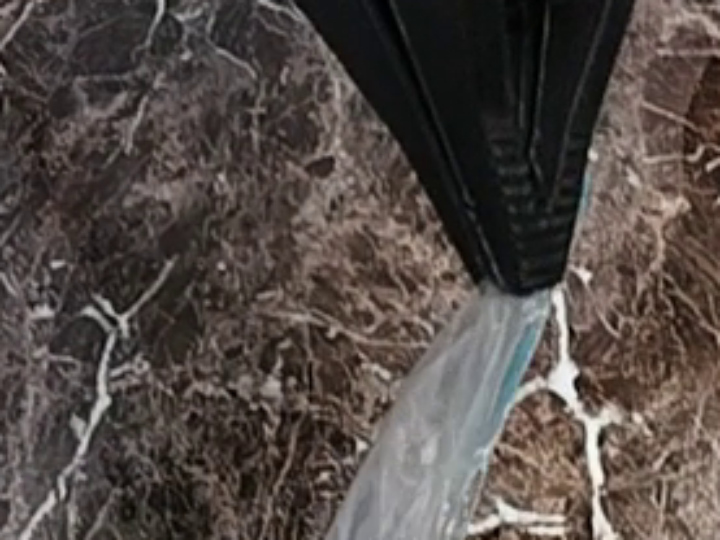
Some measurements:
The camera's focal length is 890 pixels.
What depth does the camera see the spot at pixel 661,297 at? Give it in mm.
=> Along the camera's viewing axis, the spot at pixel 661,297 is 406 mm out.
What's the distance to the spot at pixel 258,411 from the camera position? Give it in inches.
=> The z-distance from the camera to the spot at pixel 258,411 is 15.9 in.
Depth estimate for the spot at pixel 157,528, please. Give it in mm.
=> The spot at pixel 157,528 lies at roughly 375 mm from the camera.
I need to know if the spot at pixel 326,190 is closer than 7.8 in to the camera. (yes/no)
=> no
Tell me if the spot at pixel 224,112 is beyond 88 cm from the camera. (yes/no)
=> no
